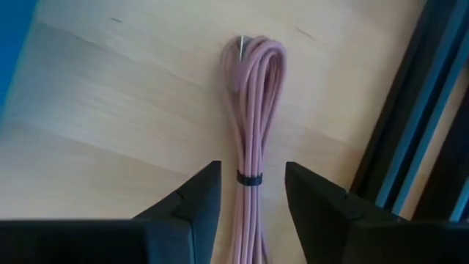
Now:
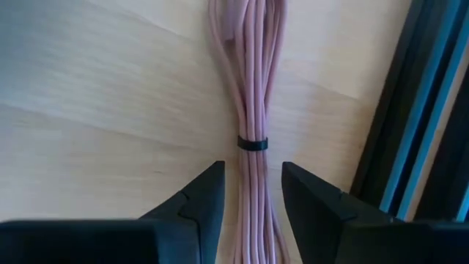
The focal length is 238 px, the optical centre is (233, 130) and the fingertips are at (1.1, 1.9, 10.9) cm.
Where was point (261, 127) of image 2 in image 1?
[257, 165]
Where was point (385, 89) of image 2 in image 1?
[373, 135]
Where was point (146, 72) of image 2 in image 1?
[160, 111]
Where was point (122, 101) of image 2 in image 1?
[138, 133]
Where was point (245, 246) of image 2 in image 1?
[236, 259]
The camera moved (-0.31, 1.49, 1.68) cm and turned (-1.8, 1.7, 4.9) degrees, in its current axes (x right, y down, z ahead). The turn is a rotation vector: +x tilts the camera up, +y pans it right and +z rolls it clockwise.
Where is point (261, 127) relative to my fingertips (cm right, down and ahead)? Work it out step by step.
Same point in image 1: (257, 165)
Lens distortion: small
Corrected for the turn = (257, 165) rotated by (1.8, -1.7, -4.9) degrees = (252, 155)
Parallax in y = 155 - 127 = 28 px
Pixels from centre = 155 - 130 = 25 px
Depth = (focal length × move down - pixels from centre × move ahead) / parallax = (238 × 1.49 - 25 × 1.68) / 28 = (354.62 - 42) / 28 = 312.62 / 28 = 11.2 cm
Right of the camera = (x - centre x) × depth / focal length = (261 - 233) × 11.2 / 238 = 1.3 cm
Down from the camera = (y - centre y) × depth / focal length = (127 - 130) × 11.2 / 238 = -0.1 cm
From the fingertips = (right, down, depth) - fingertips = (1.3, -0.1, 11.2) - (1.1, 1.9, 10.9) = (0.2, -2.0, 0.3) cm
Between the fingers? maybe
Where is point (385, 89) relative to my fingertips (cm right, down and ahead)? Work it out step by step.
Same point in image 1: (373, 135)
Lens distortion: small
Corrected for the turn = (373, 135) rotated by (1.8, -1.7, -4.9) degrees = (363, 116)
Parallax in y = 116 - 89 = 27 px
Pixels from centre = 116 - 130 = -14 px
Depth = (focal length × move down - pixels from centre × move ahead) / parallax = (238 × 1.49 - (-14) × 1.68) / 27 = (354.62 - (-23.52)) / 27 = 378.14 / 27 = 14.0 cm
Right of the camera ≈ 9.1 cm
Down from the camera ≈ -2.5 cm
From the fingertips = (right, down, depth) - fingertips = (9.1, -2.5, 14.0) - (1.1, 1.9, 10.9) = (8.0, -4.4, 3.1) cm
Between the fingers? no
